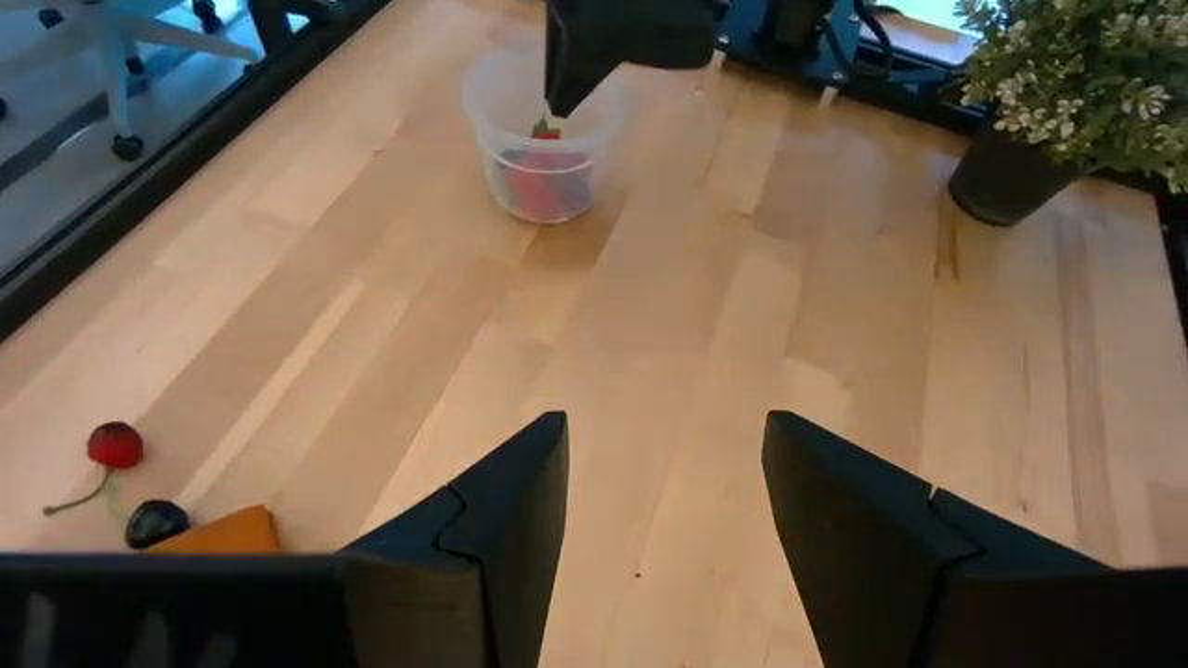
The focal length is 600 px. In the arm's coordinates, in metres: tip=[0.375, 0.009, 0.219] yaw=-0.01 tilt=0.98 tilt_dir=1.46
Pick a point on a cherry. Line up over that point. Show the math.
Cherry: pixel (117, 446)
Where the gripper would land: (553, 646)
Gap right in the image ~ -0.228 m
Gap up in the image ~ 0.085 m
Image right, in the arm's axes = (cos(yaw), sin(yaw)) = (cos(-0.01), sin(-0.01)) = (1.000, -0.010)
Image up, in the arm's axes = (-sin(yaw), cos(yaw)) = (0.010, 1.000)
Move = gap right * image right + gap up * image up = -0.228 * (1.000, -0.010) + 0.085 * (0.010, 1.000) = (-0.227, 0.087) m
Target = tip + move = (0.375, 0.009) + (-0.227, 0.087) = (0.148, 0.096) m
Distance to move = sqrt((-0.227)**2 + 0.087**2) = 0.243 m
Lined up to begin with (within 0.02 m)? 0.243 >= 0.02, so no
